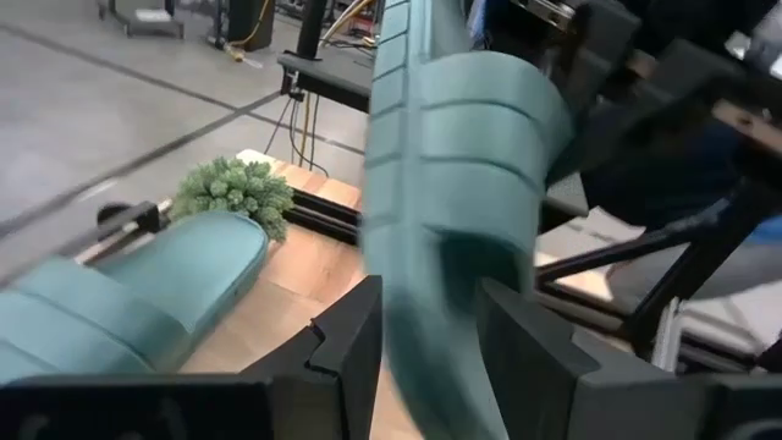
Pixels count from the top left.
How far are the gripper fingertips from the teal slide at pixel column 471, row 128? roughly 6.3 cm
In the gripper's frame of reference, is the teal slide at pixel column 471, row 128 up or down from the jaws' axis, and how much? up: 3.9 cm
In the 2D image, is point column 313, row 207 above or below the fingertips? above
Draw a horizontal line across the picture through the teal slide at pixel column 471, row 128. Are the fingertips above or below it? below
